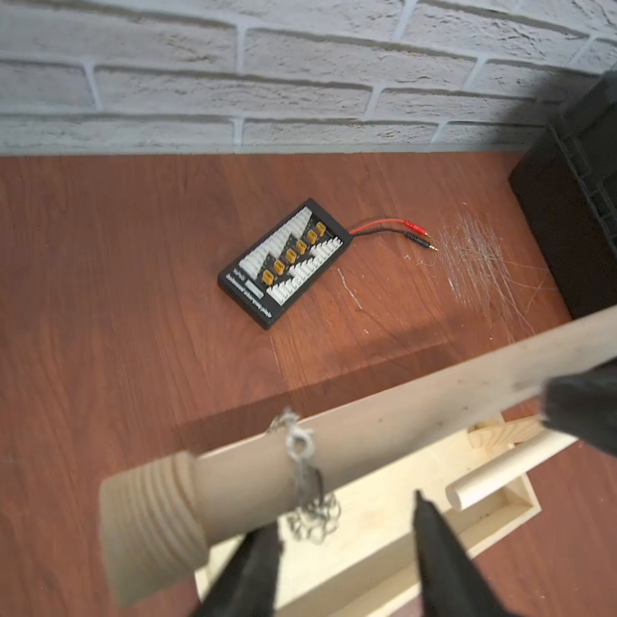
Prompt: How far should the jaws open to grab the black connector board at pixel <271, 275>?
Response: ~6.7 cm

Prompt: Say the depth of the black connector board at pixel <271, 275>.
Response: ~35.0 cm

